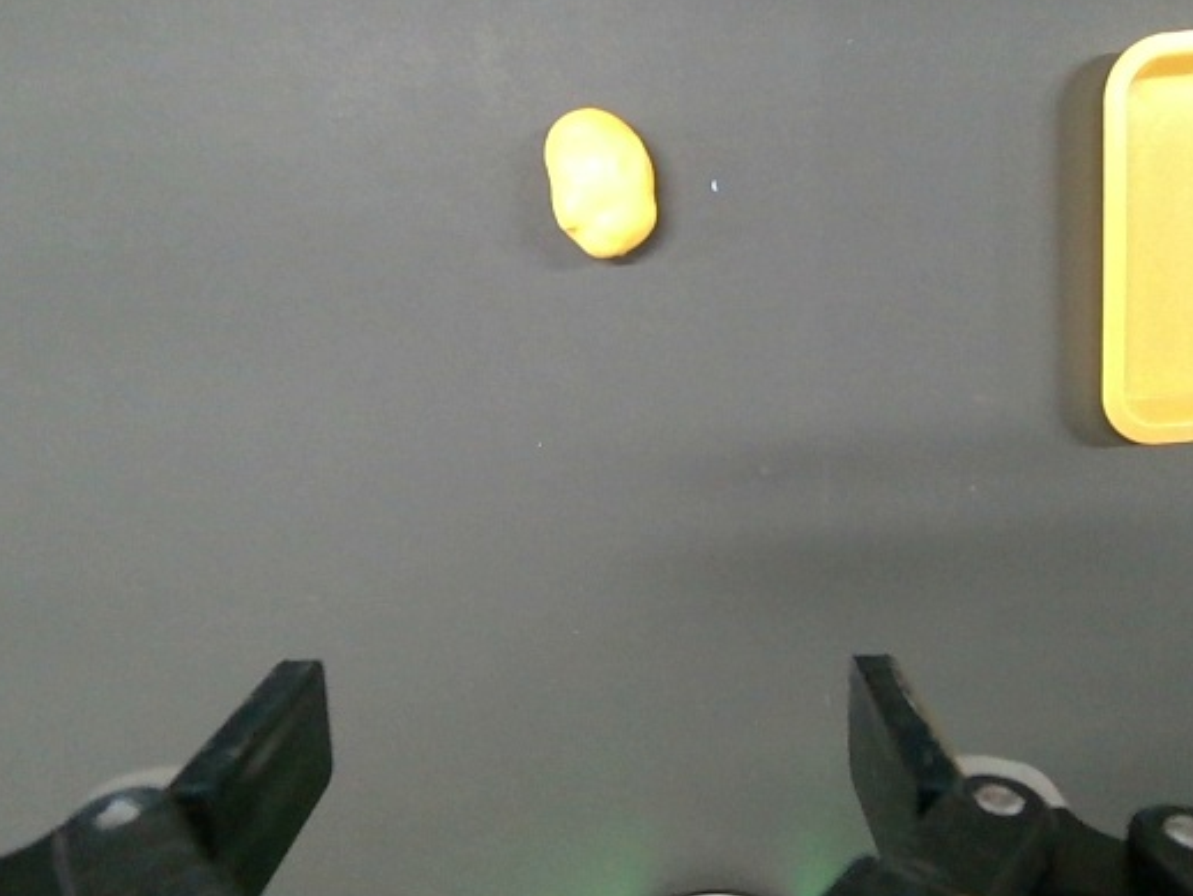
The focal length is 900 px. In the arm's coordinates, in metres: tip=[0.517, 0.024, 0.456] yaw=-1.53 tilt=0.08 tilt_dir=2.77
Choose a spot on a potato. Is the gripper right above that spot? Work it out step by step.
Potato: pixel (599, 183)
Where the gripper would land: (654, 361)
Offset right in the image ≈ -0.030 m
Offset up in the image ≈ 0.118 m
Image right, in the arm's axes = (cos(yaw), sin(yaw)) = (cos(-1.53), sin(-1.53)) = (0.041, -0.999)
Image up, in the arm's axes = (-sin(yaw), cos(yaw)) = (0.999, 0.041)
Move = offset right × image right + offset up × image up = -0.030 × (0.041, -0.999) + 0.118 × (0.999, 0.041) = (0.117, 0.035) m
Target = tip + move = (0.517, 0.024) + (0.117, 0.035) = (0.634, 0.059) m
Distance to move = √(0.117² + 0.035²) = 0.122 m
Lined up (within 0.02 m)? 0.122 ≥ 0.02, so no
